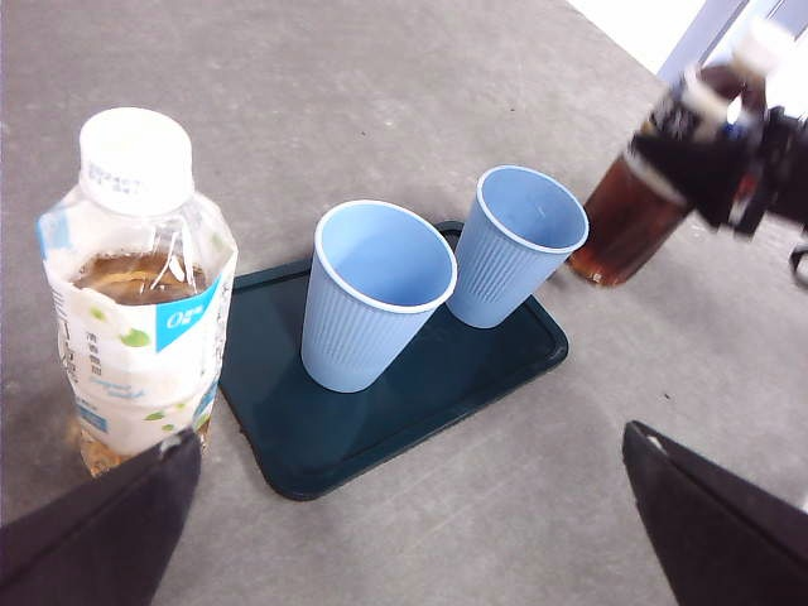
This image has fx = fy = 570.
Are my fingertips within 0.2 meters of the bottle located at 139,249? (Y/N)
Y
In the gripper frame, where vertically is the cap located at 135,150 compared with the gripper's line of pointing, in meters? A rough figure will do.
0.05 up
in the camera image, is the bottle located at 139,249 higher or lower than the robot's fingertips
higher
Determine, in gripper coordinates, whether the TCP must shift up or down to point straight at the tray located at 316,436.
down
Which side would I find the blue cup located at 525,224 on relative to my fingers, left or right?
right
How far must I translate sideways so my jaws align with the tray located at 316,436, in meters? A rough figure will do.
0.06 left
